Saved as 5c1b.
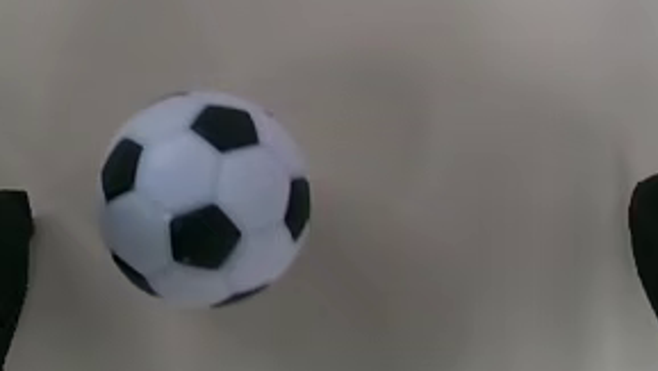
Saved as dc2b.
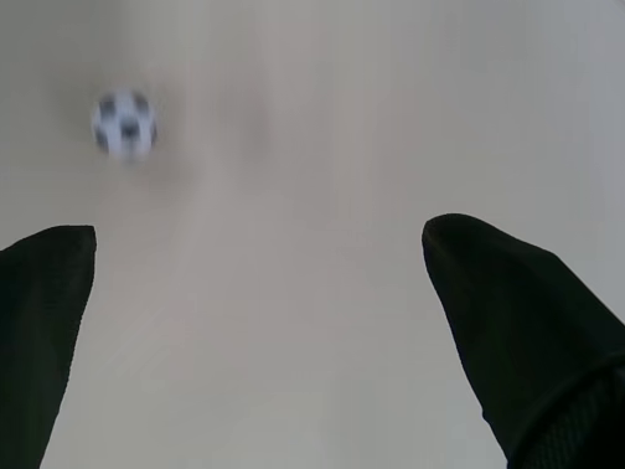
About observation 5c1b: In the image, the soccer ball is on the left.
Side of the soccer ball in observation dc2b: left.
